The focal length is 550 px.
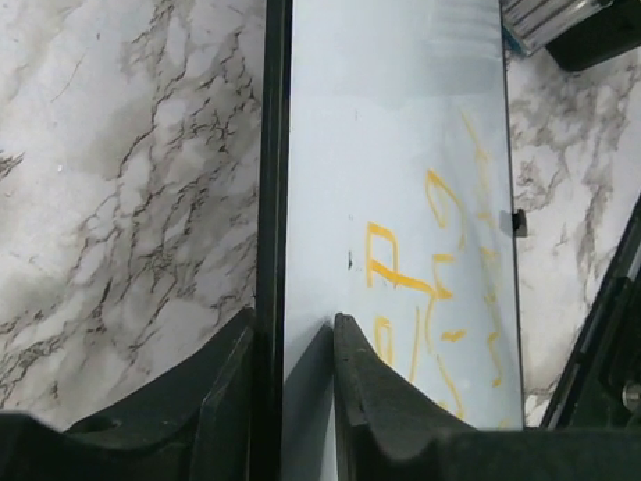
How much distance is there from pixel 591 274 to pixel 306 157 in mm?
413

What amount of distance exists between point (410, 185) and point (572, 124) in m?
0.35

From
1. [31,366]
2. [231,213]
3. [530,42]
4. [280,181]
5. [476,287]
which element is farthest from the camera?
[530,42]

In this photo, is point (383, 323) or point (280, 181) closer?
point (280, 181)

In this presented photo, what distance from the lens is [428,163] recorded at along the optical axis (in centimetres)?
23.7

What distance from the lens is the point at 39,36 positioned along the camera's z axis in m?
0.28

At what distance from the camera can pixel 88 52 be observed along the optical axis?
290mm

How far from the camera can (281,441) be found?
4.83 inches

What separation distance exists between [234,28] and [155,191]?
4.65 inches

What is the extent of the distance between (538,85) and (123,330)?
407 mm

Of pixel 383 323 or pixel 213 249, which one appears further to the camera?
pixel 213 249

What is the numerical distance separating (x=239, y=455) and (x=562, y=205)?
43.4cm

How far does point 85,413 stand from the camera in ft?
0.84

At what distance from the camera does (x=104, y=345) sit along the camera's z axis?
0.27 m

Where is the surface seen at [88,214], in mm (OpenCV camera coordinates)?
(-118, -13, 275)

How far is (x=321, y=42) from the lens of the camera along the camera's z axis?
0.16m

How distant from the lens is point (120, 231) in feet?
0.92

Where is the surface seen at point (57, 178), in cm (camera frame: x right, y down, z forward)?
(-13.1, -3.1, 27.1)

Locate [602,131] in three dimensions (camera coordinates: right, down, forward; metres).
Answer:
(0.271, -0.105, 0.527)

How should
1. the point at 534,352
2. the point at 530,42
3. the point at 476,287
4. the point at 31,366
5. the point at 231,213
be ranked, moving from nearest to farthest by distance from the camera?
the point at 31,366 < the point at 476,287 < the point at 231,213 < the point at 534,352 < the point at 530,42

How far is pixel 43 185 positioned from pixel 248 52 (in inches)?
5.82

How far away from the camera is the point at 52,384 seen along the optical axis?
0.25 metres

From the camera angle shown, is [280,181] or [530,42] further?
[530,42]
